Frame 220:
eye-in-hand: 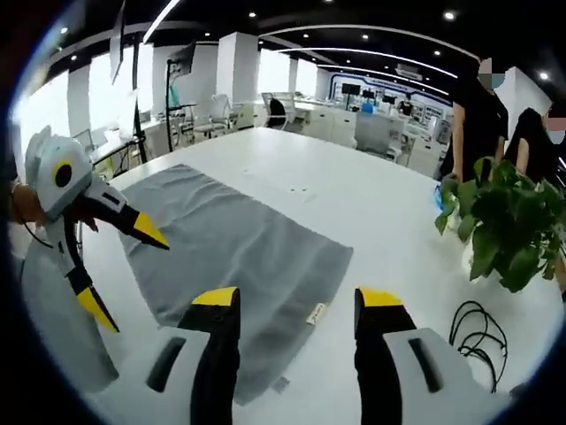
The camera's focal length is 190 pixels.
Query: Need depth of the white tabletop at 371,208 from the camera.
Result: Along the camera's viewing axis, the white tabletop at 371,208 is 19.0 inches out.
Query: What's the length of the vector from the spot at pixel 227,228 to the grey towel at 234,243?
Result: The direct distance between the spot at pixel 227,228 and the grey towel at 234,243 works out to 1.9 inches.
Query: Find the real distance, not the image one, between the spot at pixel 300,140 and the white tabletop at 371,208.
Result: The Euclidean distance from the spot at pixel 300,140 to the white tabletop at 371,208 measures 25.3 inches.
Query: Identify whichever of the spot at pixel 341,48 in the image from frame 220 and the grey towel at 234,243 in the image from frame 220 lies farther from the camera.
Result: Between the spot at pixel 341,48 in the image from frame 220 and the grey towel at 234,243 in the image from frame 220, the one lying at greater depth is the spot at pixel 341,48 in the image from frame 220.
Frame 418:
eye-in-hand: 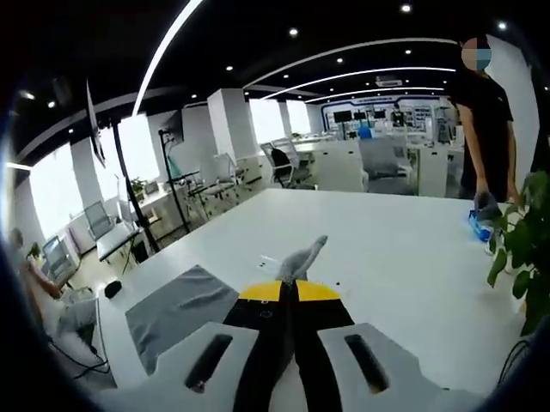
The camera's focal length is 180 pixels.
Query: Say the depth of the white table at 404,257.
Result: From where the picture was taken, the white table at 404,257 is about 15.4 inches away.
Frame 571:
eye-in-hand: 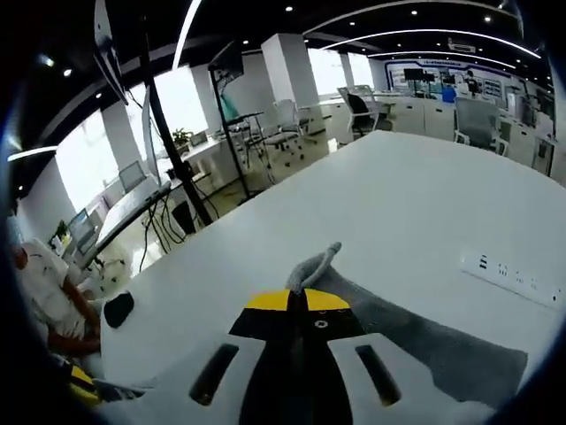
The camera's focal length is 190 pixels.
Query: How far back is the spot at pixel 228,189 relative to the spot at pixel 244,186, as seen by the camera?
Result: The depth of the spot at pixel 228,189 minus the depth of the spot at pixel 244,186 comes out to 32.5 inches.
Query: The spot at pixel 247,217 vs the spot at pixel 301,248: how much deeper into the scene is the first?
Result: The depth of the spot at pixel 247,217 minus the depth of the spot at pixel 301,248 comes out to 4.4 inches.
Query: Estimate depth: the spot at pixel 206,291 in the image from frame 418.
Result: The spot at pixel 206,291 in the image from frame 418 sits 16.6 inches from the camera.
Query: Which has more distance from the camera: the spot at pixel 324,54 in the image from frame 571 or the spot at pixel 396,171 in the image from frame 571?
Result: Of the spot at pixel 396,171 in the image from frame 571 and the spot at pixel 324,54 in the image from frame 571, the more distant from the viewpoint is the spot at pixel 324,54 in the image from frame 571.
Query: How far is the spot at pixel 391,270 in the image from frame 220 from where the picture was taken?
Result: Seen from the camera, the spot at pixel 391,270 in the image from frame 220 lies at a depth of 12.4 inches.
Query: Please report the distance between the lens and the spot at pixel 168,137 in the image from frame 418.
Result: The spot at pixel 168,137 in the image from frame 418 appears at a camera distance of 63.6 inches.
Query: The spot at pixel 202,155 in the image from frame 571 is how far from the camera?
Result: The spot at pixel 202,155 in the image from frame 571 has a depth from the camera of 64.2 inches.
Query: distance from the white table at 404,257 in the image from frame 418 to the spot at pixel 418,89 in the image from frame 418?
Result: The straight-line distance between the white table at 404,257 in the image from frame 418 and the spot at pixel 418,89 in the image from frame 418 is 280.7 inches.
